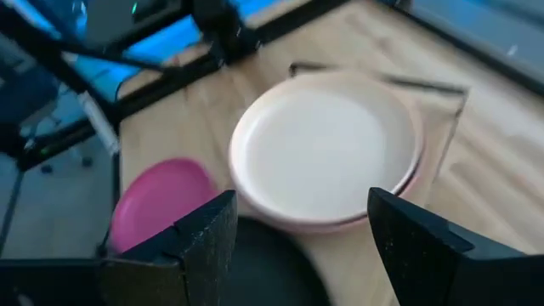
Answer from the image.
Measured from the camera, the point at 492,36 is 55.6 cm away.
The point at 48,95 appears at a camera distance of 175.3 cm.
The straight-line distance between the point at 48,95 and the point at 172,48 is 146.3 cm.
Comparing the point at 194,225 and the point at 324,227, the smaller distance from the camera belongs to the point at 194,225.
